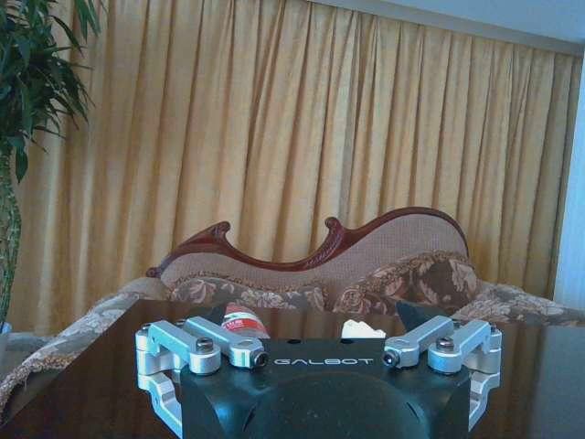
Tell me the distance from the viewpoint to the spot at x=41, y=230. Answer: Approximately 2.136 m.
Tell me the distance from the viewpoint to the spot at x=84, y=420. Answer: Approximately 0.295 m.
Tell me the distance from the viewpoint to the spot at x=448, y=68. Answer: Approximately 2.563 m.
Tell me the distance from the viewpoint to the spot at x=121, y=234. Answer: Approximately 2.243 m.
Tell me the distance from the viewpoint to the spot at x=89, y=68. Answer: Approximately 2.112 m.
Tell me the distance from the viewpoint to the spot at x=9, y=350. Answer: Approximately 2.121 m.
